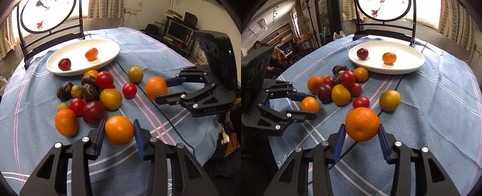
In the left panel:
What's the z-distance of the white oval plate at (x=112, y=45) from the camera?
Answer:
30.6 centimetres
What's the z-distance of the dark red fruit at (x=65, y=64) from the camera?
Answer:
20.5 centimetres
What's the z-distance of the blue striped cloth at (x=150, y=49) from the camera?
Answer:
37.7 centimetres
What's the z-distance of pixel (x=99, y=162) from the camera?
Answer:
10.8 centimetres
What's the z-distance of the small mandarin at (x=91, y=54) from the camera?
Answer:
24.3 centimetres
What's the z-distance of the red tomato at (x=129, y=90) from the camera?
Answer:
17.8 centimetres
